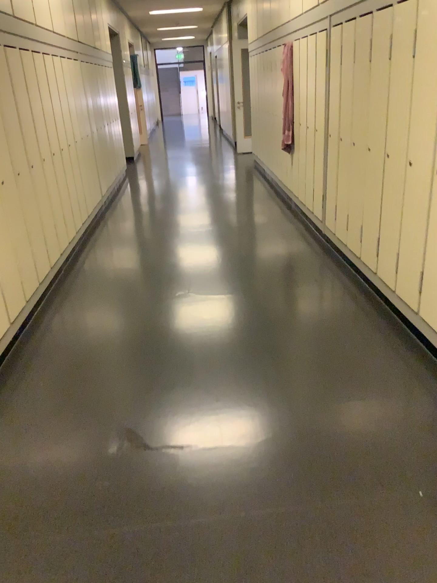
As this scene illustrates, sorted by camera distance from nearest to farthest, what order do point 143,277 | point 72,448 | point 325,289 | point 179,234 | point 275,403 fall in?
point 72,448
point 275,403
point 325,289
point 143,277
point 179,234

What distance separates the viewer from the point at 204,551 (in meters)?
1.63

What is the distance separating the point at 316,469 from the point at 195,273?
225cm

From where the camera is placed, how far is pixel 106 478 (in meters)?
1.96

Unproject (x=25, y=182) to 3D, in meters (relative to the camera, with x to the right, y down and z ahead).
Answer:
(-1.31, -0.70, 3.30)

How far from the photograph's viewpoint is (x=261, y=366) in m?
2.64

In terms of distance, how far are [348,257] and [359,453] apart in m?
2.17

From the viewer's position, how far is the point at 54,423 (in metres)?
2.31

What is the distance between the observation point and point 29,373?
273 centimetres

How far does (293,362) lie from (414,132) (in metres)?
1.36

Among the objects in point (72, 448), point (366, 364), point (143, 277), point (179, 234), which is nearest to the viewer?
point (72, 448)

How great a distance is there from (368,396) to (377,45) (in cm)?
203

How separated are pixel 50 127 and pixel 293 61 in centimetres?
256

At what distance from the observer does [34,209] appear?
3.44 meters

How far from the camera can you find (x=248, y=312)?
325cm

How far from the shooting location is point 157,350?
9.40 feet

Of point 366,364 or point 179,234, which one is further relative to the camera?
point 179,234

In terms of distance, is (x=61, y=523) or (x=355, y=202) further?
(x=355, y=202)

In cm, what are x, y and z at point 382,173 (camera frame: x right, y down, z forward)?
(100, -68, 295)

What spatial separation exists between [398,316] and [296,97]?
9.46ft

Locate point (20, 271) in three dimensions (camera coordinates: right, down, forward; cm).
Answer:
(-127, -9, 313)

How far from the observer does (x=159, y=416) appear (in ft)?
7.54

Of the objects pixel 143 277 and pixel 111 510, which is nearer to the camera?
pixel 111 510
